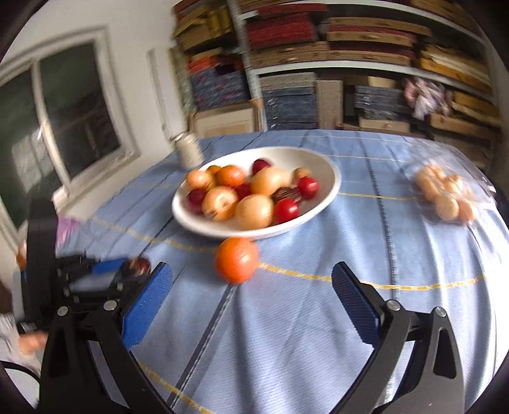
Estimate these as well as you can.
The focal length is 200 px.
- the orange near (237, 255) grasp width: 1.6 in
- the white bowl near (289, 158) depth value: 14.5 in
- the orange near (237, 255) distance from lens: 6.8 in
